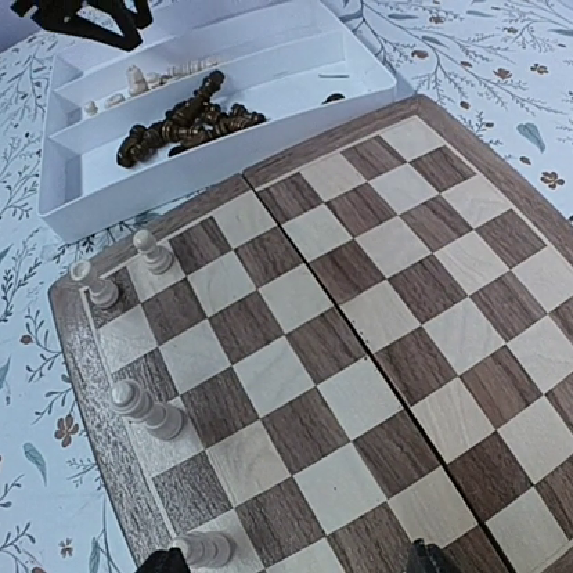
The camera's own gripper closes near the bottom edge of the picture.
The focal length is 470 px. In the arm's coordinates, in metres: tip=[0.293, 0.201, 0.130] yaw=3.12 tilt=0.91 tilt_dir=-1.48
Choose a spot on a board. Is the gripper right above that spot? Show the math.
Board: pixel (400, 353)
Where the gripper would land: (327, 557)
Gap right in the image ~ 0.038 m
Gap up in the image ~ 0.090 m
Image right, in the arm's axes = (cos(yaw), sin(yaw)) = (cos(3.12), sin(3.12)) = (-1.000, 0.022)
Image up, in the arm's axes = (-sin(yaw), cos(yaw)) = (-0.022, -1.000)
Move = gap right * image right + gap up * image up = 0.038 * (-1.000, 0.022) + 0.090 * (-0.022, -1.000) = (-0.040, -0.089) m
Target = tip + move = (0.293, 0.201) + (-0.040, -0.089) = (0.253, 0.112) m
Length of the move = sqrt((-0.040)**2 + (-0.089)**2) = 0.098 m
Lined up (within 0.02 m)? 0.098 >= 0.02, so no
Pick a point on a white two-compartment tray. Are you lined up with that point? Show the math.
White two-compartment tray: pixel (283, 54)
Where the gripper would land: (327, 557)
Gap right in the image ~ -0.014 m
Gap up in the image ~ 0.357 m
Image right, in the arm's axes = (cos(yaw), sin(yaw)) = (cos(3.12), sin(3.12)) = (-1.000, 0.022)
Image up, in the arm's axes = (-sin(yaw), cos(yaw)) = (-0.022, -1.000)
Move = gap right * image right + gap up * image up = -0.014 * (-1.000, 0.022) + 0.357 * (-0.022, -1.000) = (0.006, -0.357) m
Target = tip + move = (0.293, 0.201) + (0.006, -0.357) = (0.299, -0.156) m
Length of the move = sqrt(0.006**2 + (-0.357)**2) = 0.357 m
Lined up (within 0.02 m)? 0.357 >= 0.02, so no
